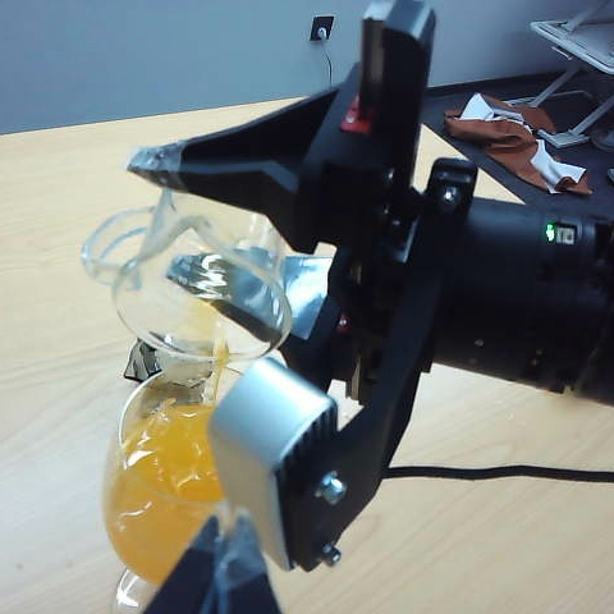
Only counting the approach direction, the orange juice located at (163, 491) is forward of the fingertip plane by 0.105 metres.
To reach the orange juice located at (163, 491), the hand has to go left.
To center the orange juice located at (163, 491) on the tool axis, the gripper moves 0.039 metres left and 0.100 metres down.
